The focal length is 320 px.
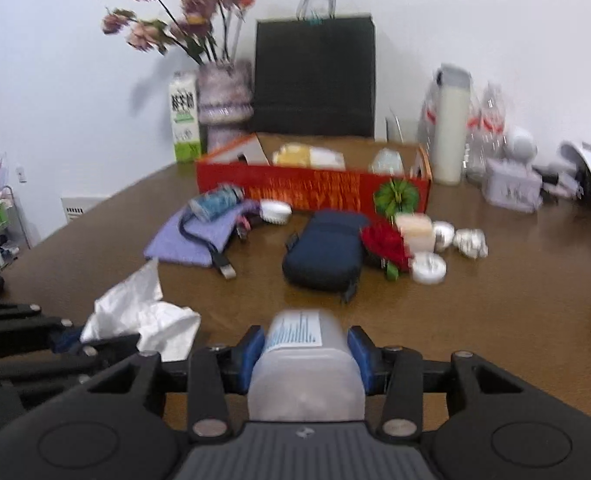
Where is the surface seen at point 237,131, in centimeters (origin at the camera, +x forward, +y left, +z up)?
(69.8, 13.2, 24.7)

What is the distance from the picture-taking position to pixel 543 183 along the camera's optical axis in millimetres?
571

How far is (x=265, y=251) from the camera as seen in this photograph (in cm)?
35.4

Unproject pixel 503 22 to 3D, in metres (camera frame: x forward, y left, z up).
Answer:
(0.486, -0.453, 0.496)

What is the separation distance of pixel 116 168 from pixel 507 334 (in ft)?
3.72

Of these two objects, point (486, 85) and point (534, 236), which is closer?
point (534, 236)

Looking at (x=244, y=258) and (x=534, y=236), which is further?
(x=534, y=236)

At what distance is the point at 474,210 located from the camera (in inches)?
17.95

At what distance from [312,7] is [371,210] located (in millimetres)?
542

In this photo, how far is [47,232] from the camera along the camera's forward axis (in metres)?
1.27

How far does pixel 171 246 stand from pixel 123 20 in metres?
0.61

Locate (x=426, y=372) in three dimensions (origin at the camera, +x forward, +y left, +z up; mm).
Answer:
(84, -39, -39)

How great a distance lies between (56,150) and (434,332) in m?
1.42

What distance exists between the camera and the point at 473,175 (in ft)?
2.02

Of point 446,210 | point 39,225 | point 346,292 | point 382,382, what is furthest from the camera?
point 39,225

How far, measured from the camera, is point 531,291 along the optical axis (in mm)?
269

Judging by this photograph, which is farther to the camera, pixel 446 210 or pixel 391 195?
pixel 446 210

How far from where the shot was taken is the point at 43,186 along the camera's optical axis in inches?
44.70

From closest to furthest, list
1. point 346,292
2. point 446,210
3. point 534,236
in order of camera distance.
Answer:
point 346,292 < point 534,236 < point 446,210

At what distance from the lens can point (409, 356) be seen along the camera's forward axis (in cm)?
8.8

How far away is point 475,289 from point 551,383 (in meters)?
0.13

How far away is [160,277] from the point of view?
31.3cm

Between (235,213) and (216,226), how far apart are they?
0.03m
